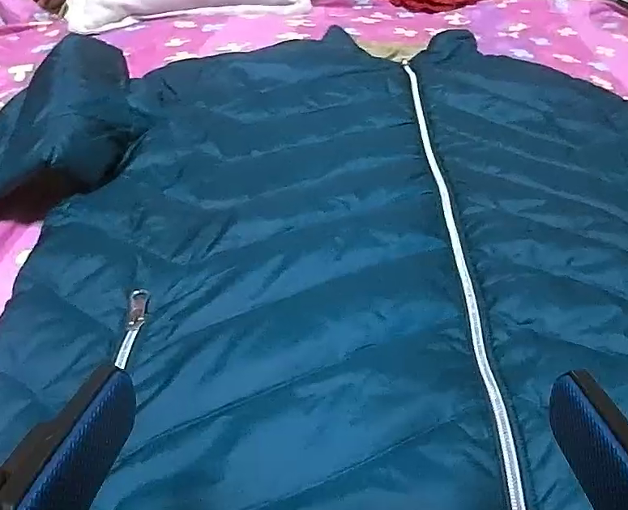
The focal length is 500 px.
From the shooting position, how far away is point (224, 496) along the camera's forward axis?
178mm

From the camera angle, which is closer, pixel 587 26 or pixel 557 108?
pixel 557 108

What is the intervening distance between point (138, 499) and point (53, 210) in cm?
22.4

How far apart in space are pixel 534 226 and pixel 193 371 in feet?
0.753

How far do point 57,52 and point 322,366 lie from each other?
37.6cm

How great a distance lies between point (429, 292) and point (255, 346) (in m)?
0.098

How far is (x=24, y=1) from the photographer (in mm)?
773

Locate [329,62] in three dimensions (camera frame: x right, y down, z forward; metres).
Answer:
(0.015, -0.202, 0.499)

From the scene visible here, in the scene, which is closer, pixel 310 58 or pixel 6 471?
pixel 6 471

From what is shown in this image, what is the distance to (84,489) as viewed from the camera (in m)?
0.083

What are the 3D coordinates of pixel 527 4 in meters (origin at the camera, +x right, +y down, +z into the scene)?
(0.449, -0.535, 0.899)

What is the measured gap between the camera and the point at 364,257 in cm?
28.3

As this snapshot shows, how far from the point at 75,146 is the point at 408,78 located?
337 millimetres

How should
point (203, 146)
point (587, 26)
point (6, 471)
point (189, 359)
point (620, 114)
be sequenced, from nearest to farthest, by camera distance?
point (6, 471)
point (189, 359)
point (203, 146)
point (620, 114)
point (587, 26)

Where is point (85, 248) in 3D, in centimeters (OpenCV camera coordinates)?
(-14.2, -0.3, 28.8)

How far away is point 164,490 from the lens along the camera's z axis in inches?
7.08

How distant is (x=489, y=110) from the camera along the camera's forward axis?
45.1cm

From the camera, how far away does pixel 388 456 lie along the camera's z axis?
0.621ft

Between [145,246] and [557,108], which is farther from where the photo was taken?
[557,108]

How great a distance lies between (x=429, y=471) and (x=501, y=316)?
107 millimetres

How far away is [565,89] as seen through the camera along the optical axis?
19.10 inches

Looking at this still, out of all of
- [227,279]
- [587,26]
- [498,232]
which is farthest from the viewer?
[587,26]

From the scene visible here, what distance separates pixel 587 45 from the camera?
73.4 centimetres
